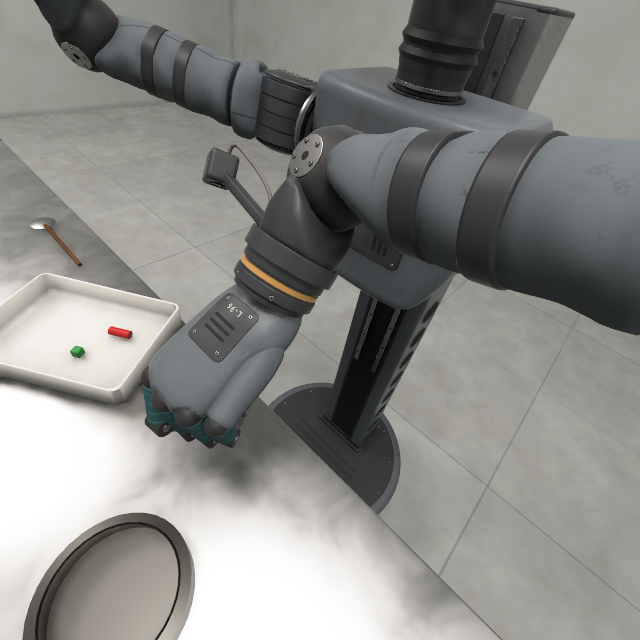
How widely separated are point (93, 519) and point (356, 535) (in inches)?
8.56

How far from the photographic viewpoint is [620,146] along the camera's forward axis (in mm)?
106

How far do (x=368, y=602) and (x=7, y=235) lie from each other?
65.4cm

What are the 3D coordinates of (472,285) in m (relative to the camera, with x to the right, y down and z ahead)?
(0.916, -0.207, 2.062)

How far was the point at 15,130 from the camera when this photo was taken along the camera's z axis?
8.800 feet

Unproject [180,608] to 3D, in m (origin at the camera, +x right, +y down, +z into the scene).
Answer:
(-0.094, 0.194, 0.231)

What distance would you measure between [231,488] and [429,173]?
298 millimetres

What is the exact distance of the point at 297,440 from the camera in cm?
34.9

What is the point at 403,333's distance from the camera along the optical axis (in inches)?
26.38

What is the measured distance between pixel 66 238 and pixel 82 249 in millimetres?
40

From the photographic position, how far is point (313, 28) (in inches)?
121.47

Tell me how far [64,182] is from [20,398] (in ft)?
8.347

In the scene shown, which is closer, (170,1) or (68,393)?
(68,393)

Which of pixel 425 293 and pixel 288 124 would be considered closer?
pixel 425 293

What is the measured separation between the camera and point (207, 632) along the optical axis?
0.793ft

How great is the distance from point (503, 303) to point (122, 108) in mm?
3821

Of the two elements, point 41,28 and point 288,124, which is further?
point 41,28

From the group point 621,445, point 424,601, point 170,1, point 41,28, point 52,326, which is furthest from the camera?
point 170,1

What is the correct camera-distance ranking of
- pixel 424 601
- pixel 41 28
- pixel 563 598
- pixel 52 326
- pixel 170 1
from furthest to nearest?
pixel 170 1
pixel 41 28
pixel 563 598
pixel 52 326
pixel 424 601

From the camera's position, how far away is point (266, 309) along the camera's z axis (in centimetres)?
22.1

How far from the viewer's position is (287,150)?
46.0 centimetres

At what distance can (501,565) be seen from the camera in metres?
1.047

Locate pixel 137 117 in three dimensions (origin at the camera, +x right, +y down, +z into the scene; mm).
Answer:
(-1717, -1906, 3229)
